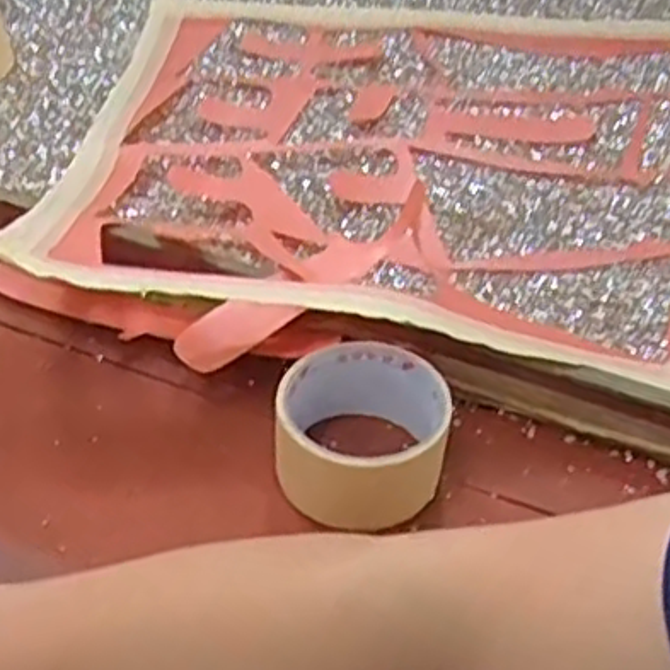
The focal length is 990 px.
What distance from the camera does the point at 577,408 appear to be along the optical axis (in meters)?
0.54

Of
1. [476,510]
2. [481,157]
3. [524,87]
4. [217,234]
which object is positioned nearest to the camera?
[476,510]

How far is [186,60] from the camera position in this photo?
0.82 metres

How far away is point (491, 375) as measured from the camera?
21.35 inches

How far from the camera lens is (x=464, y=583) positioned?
309mm

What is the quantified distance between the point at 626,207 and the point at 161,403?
0.34 m

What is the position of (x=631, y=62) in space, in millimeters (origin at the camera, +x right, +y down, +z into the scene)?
(239, -219, 832)

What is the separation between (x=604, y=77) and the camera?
0.81 meters

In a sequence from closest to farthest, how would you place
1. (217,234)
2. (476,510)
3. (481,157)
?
1. (476,510)
2. (217,234)
3. (481,157)

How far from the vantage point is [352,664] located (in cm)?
32.3

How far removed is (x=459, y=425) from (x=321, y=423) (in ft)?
0.25

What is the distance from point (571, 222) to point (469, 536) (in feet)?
1.31

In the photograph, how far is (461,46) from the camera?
2.765 ft

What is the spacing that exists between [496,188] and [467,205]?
0.094 feet

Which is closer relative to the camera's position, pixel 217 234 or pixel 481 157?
pixel 217 234

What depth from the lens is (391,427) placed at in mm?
547

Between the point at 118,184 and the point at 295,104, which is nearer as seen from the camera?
the point at 118,184

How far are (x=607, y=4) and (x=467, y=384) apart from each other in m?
0.49

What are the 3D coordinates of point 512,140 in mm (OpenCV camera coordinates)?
(129, -141, 744)

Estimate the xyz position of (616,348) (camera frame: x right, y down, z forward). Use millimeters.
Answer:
(165, 9, 592)

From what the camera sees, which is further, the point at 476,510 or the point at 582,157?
the point at 582,157

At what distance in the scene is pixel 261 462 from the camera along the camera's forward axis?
52.4cm

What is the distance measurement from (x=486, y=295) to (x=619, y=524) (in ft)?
1.07
